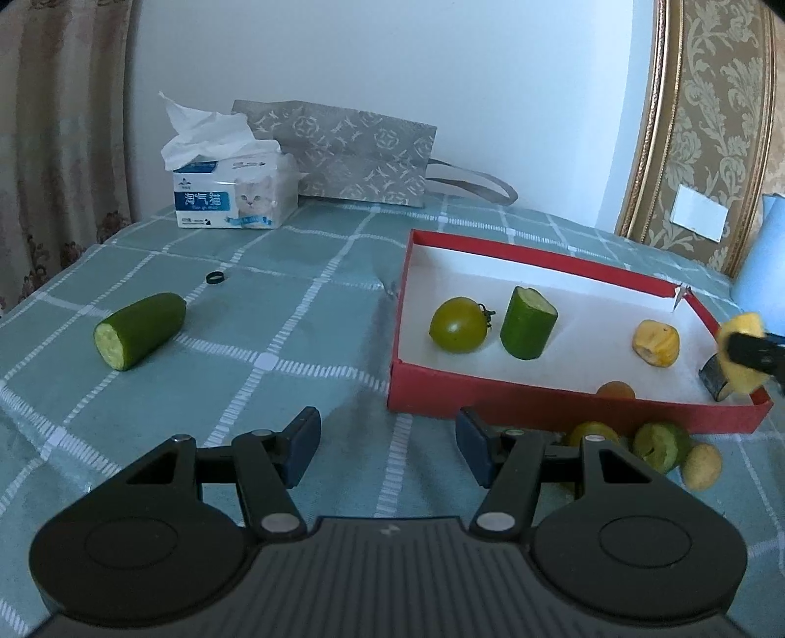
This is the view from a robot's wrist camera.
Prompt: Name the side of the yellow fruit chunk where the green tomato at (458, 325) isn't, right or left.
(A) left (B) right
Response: B

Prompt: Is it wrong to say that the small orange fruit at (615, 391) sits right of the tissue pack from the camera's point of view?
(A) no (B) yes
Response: A

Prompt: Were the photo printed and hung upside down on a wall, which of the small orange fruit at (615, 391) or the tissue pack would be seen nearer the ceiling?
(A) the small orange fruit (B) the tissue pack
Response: A

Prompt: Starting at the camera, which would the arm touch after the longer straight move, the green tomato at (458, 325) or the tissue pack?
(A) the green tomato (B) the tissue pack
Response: B

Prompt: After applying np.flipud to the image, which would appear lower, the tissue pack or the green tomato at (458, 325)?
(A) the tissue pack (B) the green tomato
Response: A

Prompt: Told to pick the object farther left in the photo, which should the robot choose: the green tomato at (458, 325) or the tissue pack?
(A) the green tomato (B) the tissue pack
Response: B

